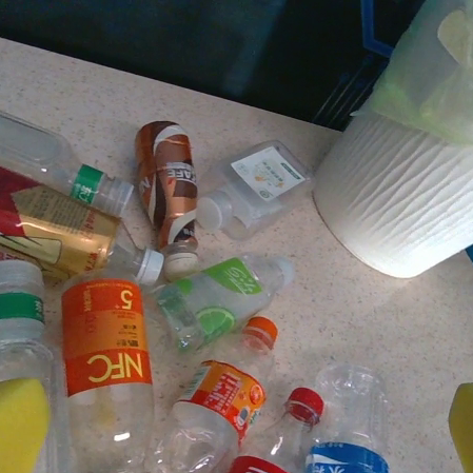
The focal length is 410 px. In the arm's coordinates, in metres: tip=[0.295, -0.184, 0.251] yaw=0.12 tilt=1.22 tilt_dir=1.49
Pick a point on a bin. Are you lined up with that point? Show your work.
Bin: pixel (421, 201)
Spot straight below the gripper: below the image
Offset right in the image: about 0.279 m
Offset up in the image: about 0.309 m
Image right, in the arm's axes = (cos(yaw), sin(yaw)) = (cos(0.12), sin(0.12)) = (0.993, 0.120)
Image up, in the arm's axes = (-sin(yaw), cos(yaw)) = (-0.120, 0.993)
Move = offset right * image right + offset up * image up = 0.279 * (0.993, 0.120) + 0.309 * (-0.120, 0.993) = (0.240, 0.340) m
Goal = tip + move = (0.295, -0.184) + (0.240, 0.340) = (0.535, 0.156) m
Distance to move = sqrt(0.240^2 + 0.340^2) = 0.416 m
Lined up (within 0.02 m)? 0.416 >= 0.02, so no
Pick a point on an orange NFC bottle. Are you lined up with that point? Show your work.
Orange NFC bottle: pixel (104, 358)
Spot straight below the gripper: below the image
Offset right in the image: about -0.009 m
Offset up in the image: about 0.084 m
Image right, in the arm's axes = (cos(yaw), sin(yaw)) = (cos(0.12), sin(0.12)) = (0.993, 0.120)
Image up, in the arm's axes = (-sin(yaw), cos(yaw)) = (-0.120, 0.993)
Move = offset right * image right + offset up * image up = -0.009 * (0.993, 0.120) + 0.084 * (-0.120, 0.993) = (-0.019, 0.082) m
Goal = tip + move = (0.295, -0.184) + (-0.019, 0.082) = (0.276, -0.102) m
Distance to move = sqrt((-0.019)^2 + 0.082^2) = 0.084 m
Lined up (within 0.02 m)? 0.084 >= 0.02, so no
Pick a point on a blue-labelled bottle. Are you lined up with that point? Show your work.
Blue-labelled bottle: pixel (348, 464)
Spot straight below the gripper: below the image
Offset right in the image: about 0.182 m
Offset up in the image: about 0.041 m
Image right, in the arm's axes = (cos(yaw), sin(yaw)) = (cos(0.12), sin(0.12)) = (0.993, 0.120)
Image up, in the arm's axes = (-sin(yaw), cos(yaw)) = (-0.120, 0.993)
Move = offset right * image right + offset up * image up = 0.182 * (0.993, 0.120) + 0.041 * (-0.120, 0.993) = (0.176, 0.063) m
Goal = tip + move = (0.295, -0.184) + (0.176, 0.063) = (0.471, -0.121) m
Distance to move = sqrt(0.176^2 + 0.063^2) = 0.187 m
Lined up (within 0.02 m)? 0.187 >= 0.02, so no
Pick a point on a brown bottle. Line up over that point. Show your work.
Brown bottle: pixel (166, 179)
Spot straight below the gripper: below the image
Offset right in the image: about 0.008 m
Offset up in the image: about 0.271 m
Image right, in the arm's axes = (cos(yaw), sin(yaw)) = (cos(0.12), sin(0.12)) = (0.993, 0.120)
Image up, in the arm's axes = (-sin(yaw), cos(yaw)) = (-0.120, 0.993)
Move = offset right * image right + offset up * image up = 0.008 * (0.993, 0.120) + 0.271 * (-0.120, 0.993) = (-0.025, 0.270) m
Goal = tip + move = (0.295, -0.184) + (-0.025, 0.270) = (0.270, 0.086) m
Distance to move = sqrt((-0.025)^2 + 0.270^2) = 0.271 m
Lined up before moving (within 0.02 m)? 0.271 >= 0.02, so no
